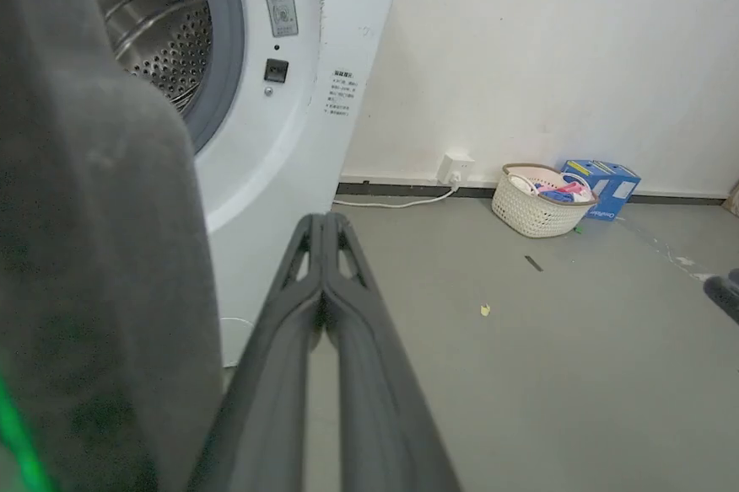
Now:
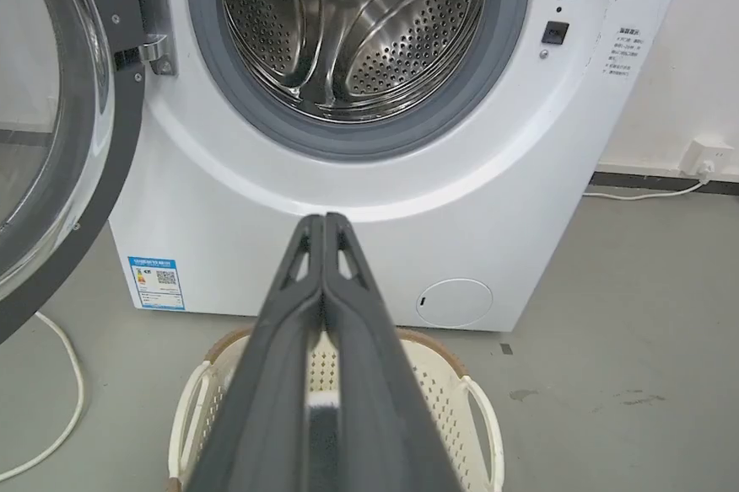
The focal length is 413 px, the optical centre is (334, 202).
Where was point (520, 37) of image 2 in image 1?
[242, 73]
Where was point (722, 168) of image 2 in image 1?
[467, 177]
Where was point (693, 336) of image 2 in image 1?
[443, 330]
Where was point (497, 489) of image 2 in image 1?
out of view
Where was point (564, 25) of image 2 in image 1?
[284, 64]
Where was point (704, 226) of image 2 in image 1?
[455, 227]
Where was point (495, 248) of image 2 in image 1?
[249, 284]
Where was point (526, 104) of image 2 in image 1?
[258, 141]
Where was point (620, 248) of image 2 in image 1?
[389, 254]
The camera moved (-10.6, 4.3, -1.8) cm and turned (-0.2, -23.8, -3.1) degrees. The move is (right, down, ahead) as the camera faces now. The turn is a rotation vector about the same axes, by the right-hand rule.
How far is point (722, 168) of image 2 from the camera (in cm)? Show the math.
Same point in image 1: (467, 177)
Lens distortion: too large to triangulate
Depth by eye ≈ 104.2 cm
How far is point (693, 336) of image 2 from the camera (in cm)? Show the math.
Same point in image 1: (443, 330)
Lens distortion: too large to triangulate
Depth by eye ≈ 70.8 cm
